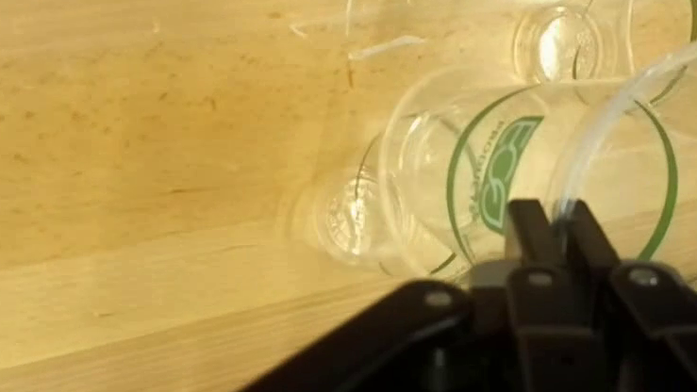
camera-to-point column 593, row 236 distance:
14.4 cm
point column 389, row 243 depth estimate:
36.3 cm
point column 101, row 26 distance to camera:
31.4 cm
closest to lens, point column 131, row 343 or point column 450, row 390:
Point column 450, row 390
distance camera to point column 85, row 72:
31.3 cm
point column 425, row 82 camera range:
35.9 cm
